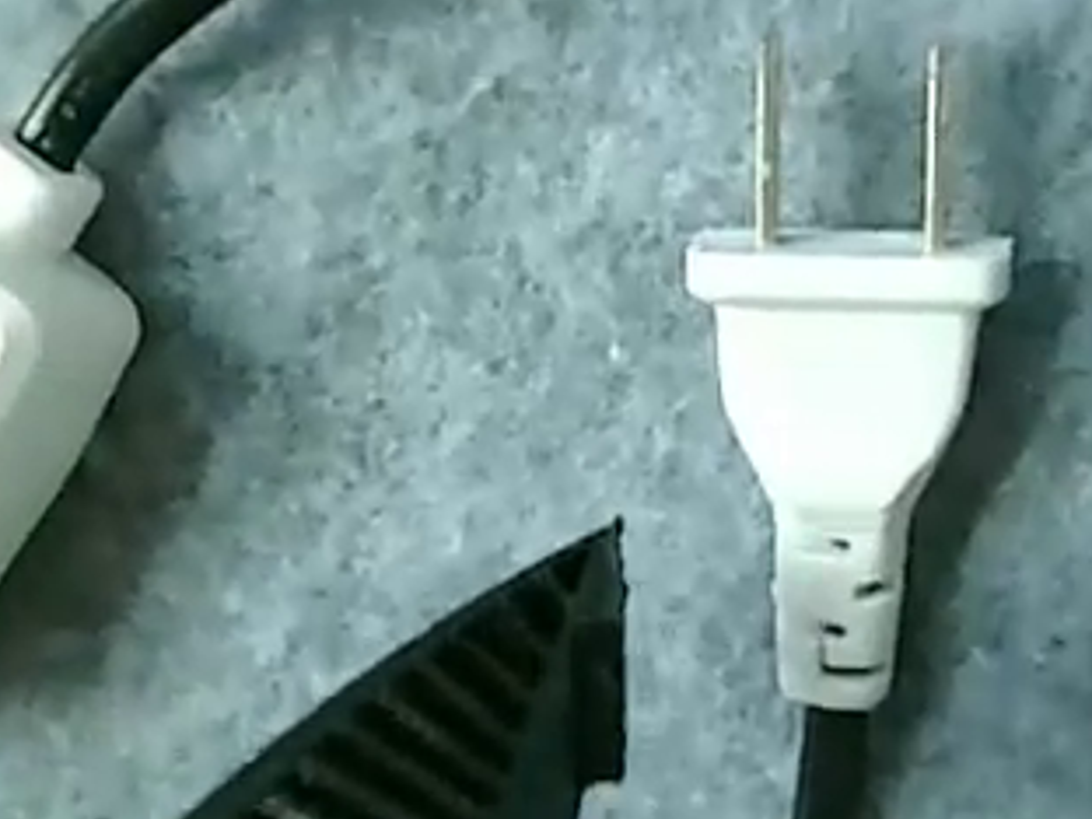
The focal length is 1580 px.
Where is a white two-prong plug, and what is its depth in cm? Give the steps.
Pixel: (845, 327)
Edge pixels: (719, 332), (964, 405)
Size in pixels = √((964 − 719)² + (405 − 332)²) = 256 px
True size ≈ 1.9 cm
Depth = focal length × true size ÷ size in pixels = 1580 × 1.9 ÷ 256 = 11.7 cm
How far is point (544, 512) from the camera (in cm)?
13.4
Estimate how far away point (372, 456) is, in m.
0.14
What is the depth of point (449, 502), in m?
0.14
